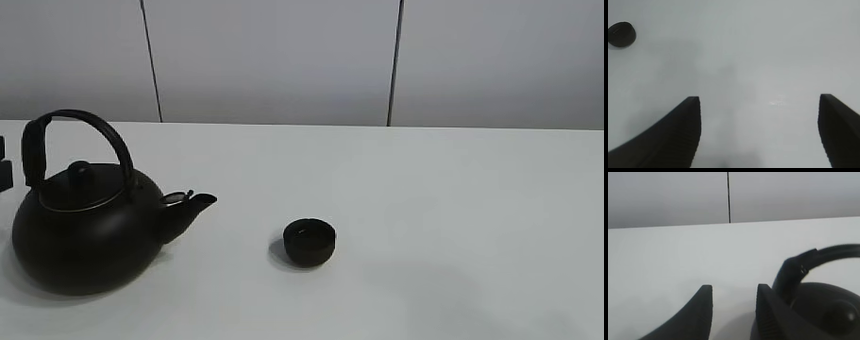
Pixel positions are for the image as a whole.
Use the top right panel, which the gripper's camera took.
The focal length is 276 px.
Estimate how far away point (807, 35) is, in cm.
46.5
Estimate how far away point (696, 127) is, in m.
0.11
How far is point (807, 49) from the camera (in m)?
0.45
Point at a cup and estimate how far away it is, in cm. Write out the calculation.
Position in the image: (621, 34)
Opposite edges: (621, 22), (621, 48)
Span in the image = 48 - 22 = 26 px
Real span ~ 4.3 cm
Distance = focal length * real span / span in the image = 276 * 4.3 / 26 = 45.6 cm
